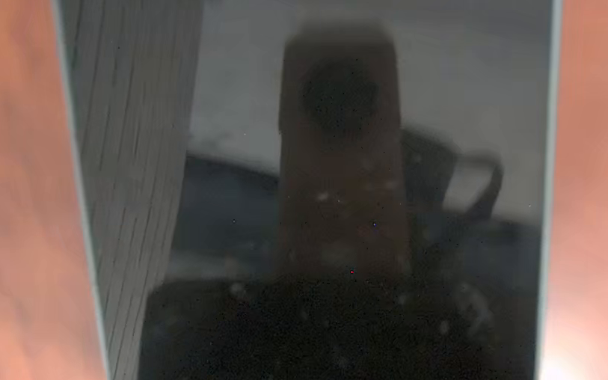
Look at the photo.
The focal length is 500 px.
### Guess how far the surface at (563, 373) is from the lens.
10.9 centimetres.

### Camera-to-surface at (537, 311) range?
7.2 centimetres.

### the surface at (208, 313) further than 3.4 centimetres from cam
(yes/no)
Yes.

### Along the viewing direction, how far away is the surface at (569, 109)?
9.2 centimetres.

### From this vantage point, how far off is the surface at (592, 248)?
10.0 centimetres.

### depth of the surface at (588, 29)
8.7 centimetres.

### Kindly provide the distance between the surface at (569, 109) and the surface at (208, 313).
7.3 centimetres.

### Looking at this photo, what's the depth of the surface at (598, 8)?
8.6 centimetres.

